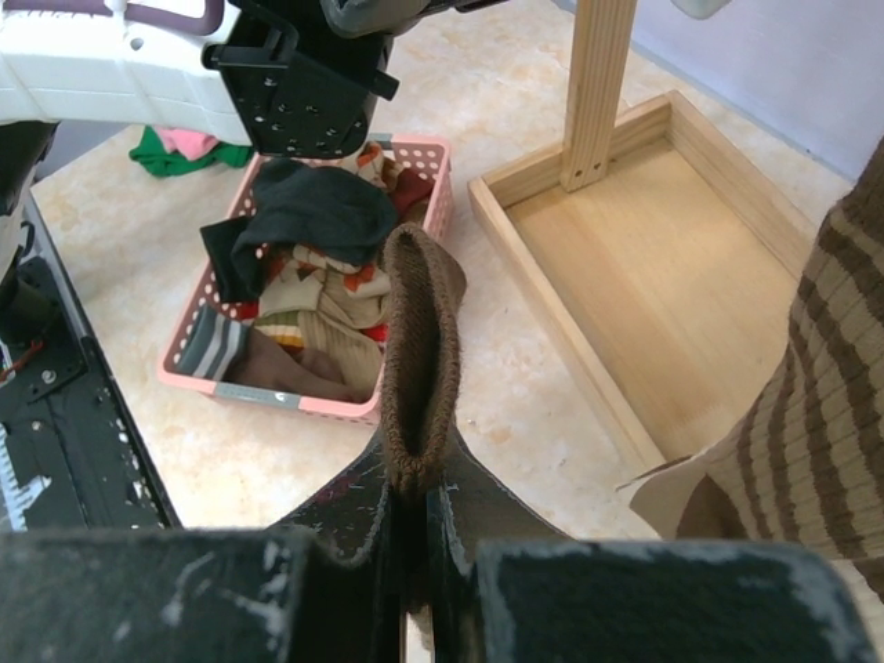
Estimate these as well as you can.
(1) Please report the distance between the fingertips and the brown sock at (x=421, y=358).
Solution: About 4.0 centimetres.
